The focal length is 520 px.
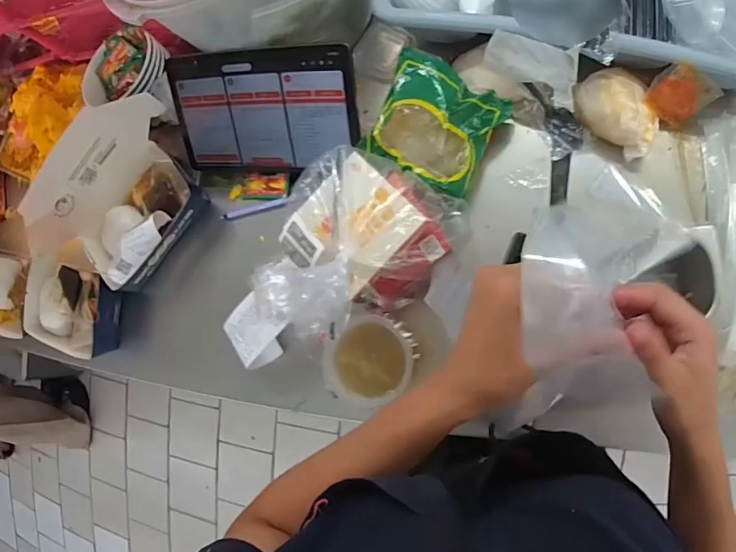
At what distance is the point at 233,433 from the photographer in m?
1.603

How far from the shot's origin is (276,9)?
0.508 metres

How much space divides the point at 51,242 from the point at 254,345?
1.192 feet

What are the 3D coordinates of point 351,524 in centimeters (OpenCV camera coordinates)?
(-1.2, 13.5, 26.2)

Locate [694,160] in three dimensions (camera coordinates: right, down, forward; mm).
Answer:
(396, -146, 536)

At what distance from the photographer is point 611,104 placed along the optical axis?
515mm

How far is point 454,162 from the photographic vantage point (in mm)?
570

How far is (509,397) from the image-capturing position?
0.278 m

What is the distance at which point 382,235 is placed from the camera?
492mm

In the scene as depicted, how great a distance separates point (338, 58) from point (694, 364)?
446 mm

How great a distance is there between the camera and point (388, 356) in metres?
0.494

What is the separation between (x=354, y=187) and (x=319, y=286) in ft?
0.397

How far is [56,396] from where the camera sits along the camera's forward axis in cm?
182.5

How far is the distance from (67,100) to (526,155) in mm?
729

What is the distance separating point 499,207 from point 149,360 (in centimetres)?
50.9

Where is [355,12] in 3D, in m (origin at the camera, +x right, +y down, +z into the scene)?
(-0.025, -0.341, 0.614)

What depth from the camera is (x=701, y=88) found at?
0.483 metres
